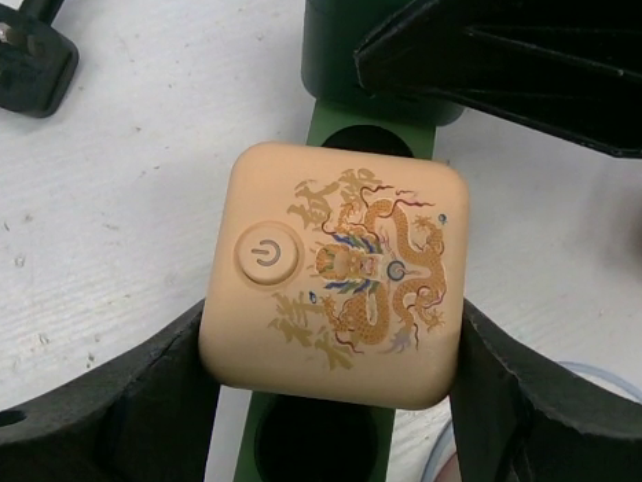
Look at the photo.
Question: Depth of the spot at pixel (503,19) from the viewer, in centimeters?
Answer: about 11.9 centimeters

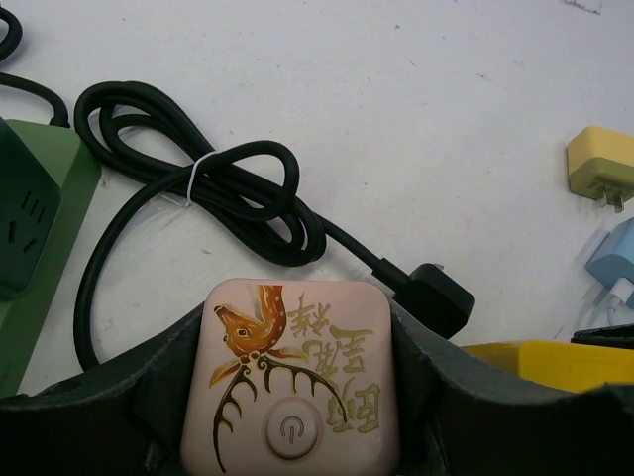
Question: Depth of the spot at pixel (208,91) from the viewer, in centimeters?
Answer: about 26.0 centimeters

